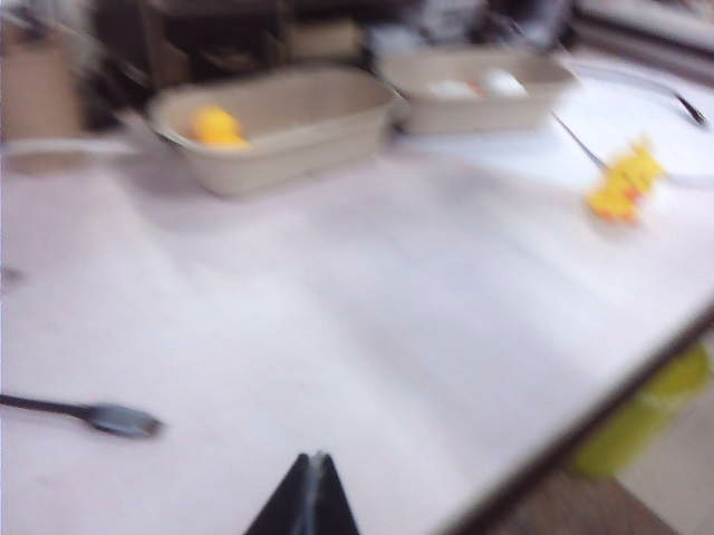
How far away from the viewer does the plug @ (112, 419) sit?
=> 21.9 centimeters.
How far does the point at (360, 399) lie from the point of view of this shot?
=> 24.1 centimeters.
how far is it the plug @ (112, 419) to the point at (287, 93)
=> 30.9 centimeters.
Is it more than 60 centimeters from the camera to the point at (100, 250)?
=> No.
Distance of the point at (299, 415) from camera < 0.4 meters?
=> Yes.
